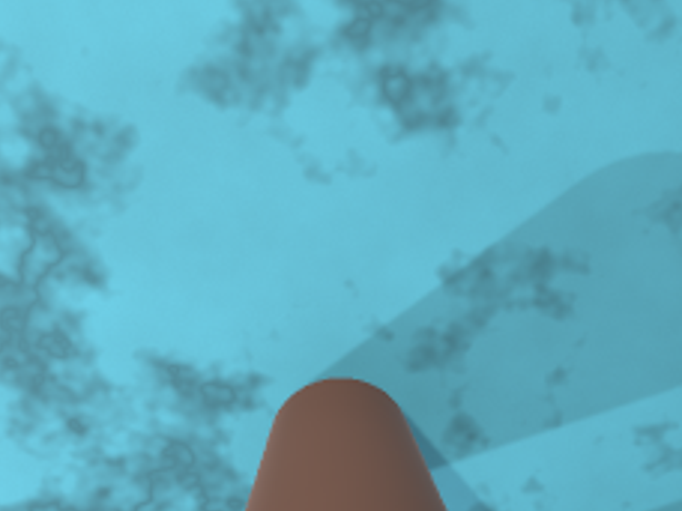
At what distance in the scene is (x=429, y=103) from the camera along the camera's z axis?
29.1 centimetres

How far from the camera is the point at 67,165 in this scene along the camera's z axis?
0.965 ft

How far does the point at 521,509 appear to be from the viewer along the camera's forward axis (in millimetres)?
352

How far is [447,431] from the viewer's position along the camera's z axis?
33.7 centimetres

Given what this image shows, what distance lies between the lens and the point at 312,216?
30.4 cm

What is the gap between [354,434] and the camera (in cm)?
27.7

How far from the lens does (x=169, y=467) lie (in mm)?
339

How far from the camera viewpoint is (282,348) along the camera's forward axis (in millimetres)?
322
